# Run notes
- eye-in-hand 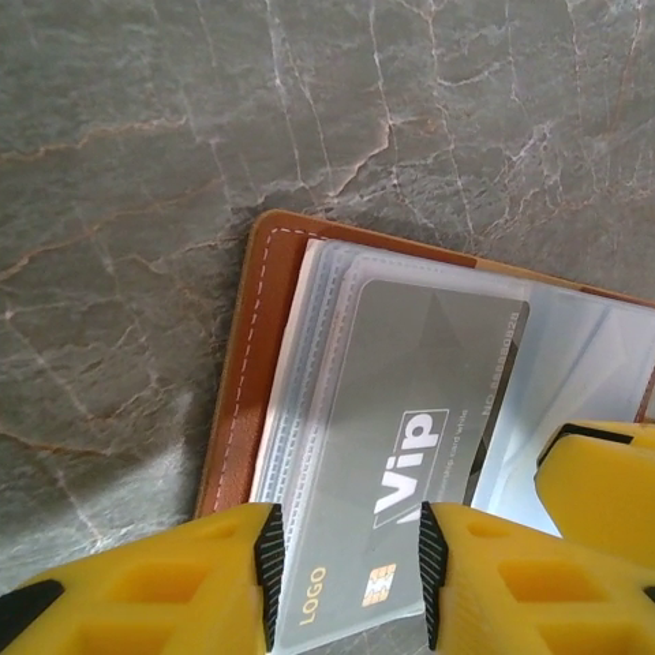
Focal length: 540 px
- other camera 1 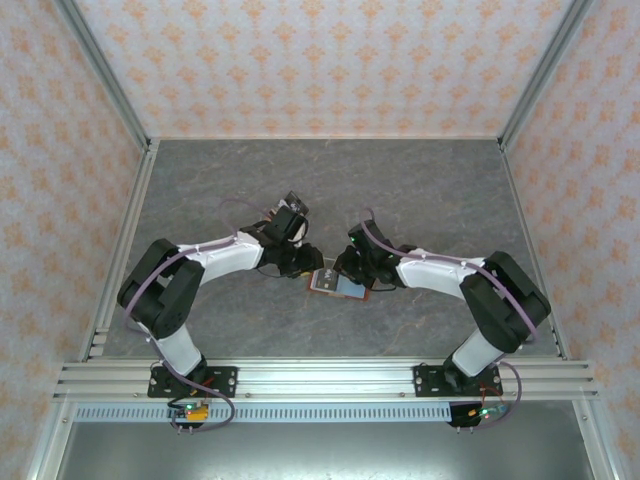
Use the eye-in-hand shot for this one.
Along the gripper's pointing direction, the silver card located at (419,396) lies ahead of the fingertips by 3cm.
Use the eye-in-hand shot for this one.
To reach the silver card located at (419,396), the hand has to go right.
